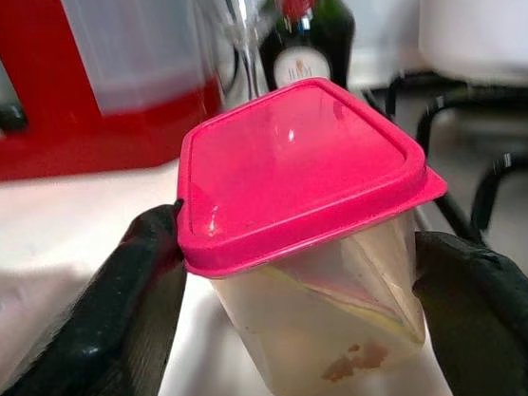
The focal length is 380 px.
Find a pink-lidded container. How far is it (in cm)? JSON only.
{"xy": [301, 185], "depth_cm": 9.4}
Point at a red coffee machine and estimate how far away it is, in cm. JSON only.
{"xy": [106, 57], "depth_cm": 28.4}
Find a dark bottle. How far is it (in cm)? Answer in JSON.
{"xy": [309, 41], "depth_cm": 36.2}
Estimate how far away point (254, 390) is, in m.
0.131
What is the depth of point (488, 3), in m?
0.245
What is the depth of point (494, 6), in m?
0.243
